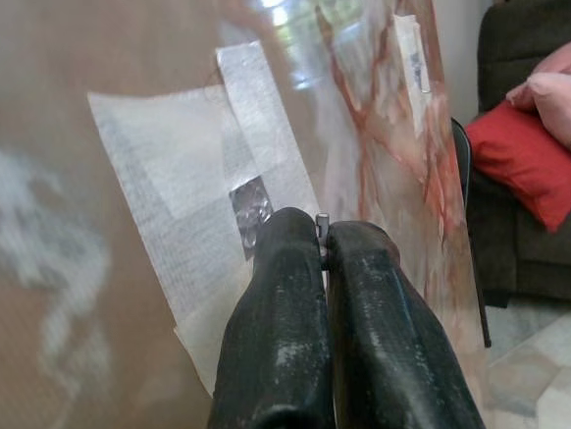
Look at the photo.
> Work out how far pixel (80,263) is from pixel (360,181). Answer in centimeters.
Best guess: 16.9 cm.
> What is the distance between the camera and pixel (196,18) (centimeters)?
Around 12.5 cm.
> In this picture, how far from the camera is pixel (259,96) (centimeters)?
That's 14.9 cm.
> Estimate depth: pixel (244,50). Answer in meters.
Approximately 0.144 m.
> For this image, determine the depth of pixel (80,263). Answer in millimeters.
I'd say 88 mm.
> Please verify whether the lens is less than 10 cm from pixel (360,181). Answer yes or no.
No.
